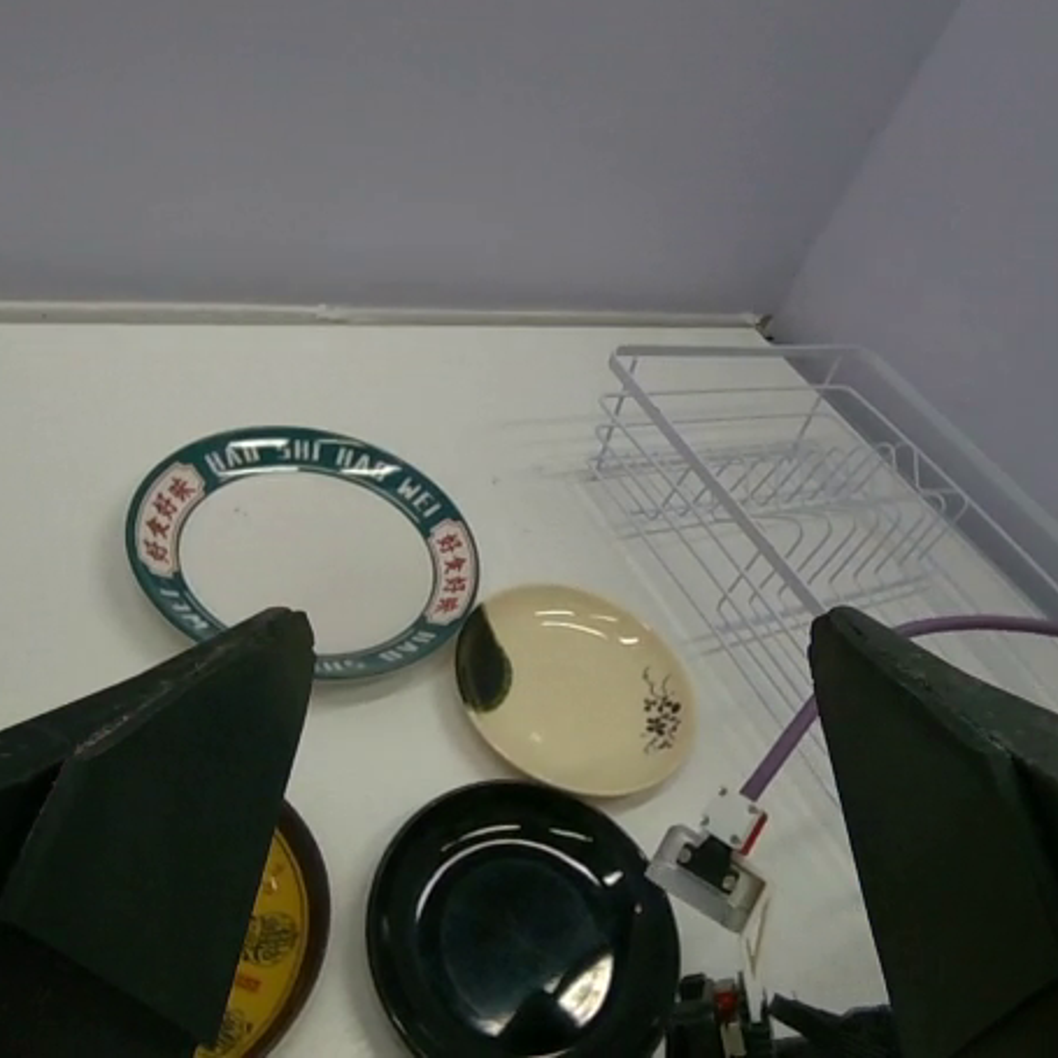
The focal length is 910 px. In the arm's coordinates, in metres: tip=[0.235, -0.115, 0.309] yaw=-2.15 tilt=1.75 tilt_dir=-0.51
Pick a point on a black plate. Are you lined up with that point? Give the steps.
Black plate: pixel (519, 924)
Where the gripper would land if lowered straight down: below the picture
Offset right in the picture: about 0.087 m
Offset up in the picture: about 0.100 m
Picture right, in the arm's axes = (cos(yaw), sin(yaw)) = (cos(-2.15), sin(-2.15)) = (-0.547, -0.837)
Picture up, in the arm's axes = (-sin(yaw), cos(yaw)) = (0.837, -0.547)
Move = offset right * picture right + offset up * picture up = 0.087 * (-0.547, -0.837) + 0.100 * (0.837, -0.547) = (0.036, -0.128) m
Target = tip + move = (0.235, -0.115) + (0.036, -0.128) = (0.271, -0.243) m
Length of the move = sqrt(0.036^2 + (-0.128)^2) = 0.133 m
Lined up (within 0.02 m)? 0.133 >= 0.02, so no
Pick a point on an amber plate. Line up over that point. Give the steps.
Amber plate: pixel (287, 940)
Where the gripper would land if lowered straight down: below the picture
Offset right in the picture: about -0.016 m
Offset up in the picture: about 0.073 m
Picture right, in the arm's axes = (cos(yaw), sin(yaw)) = (cos(-2.15), sin(-2.15)) = (-0.547, -0.837)
Picture up, in the arm's axes = (-sin(yaw), cos(yaw)) = (0.837, -0.547)
Move = offset right * picture right + offset up * picture up = -0.016 * (-0.547, -0.837) + 0.073 * (0.837, -0.547) = (0.070, -0.027) m
Target = tip + move = (0.235, -0.115) + (0.070, -0.027) = (0.305, -0.142) m
Length of the move = sqrt(0.070^2 + (-0.027)^2) = 0.075 m
Lined up before moving (within 0.02 m)? 0.075 >= 0.02, so no
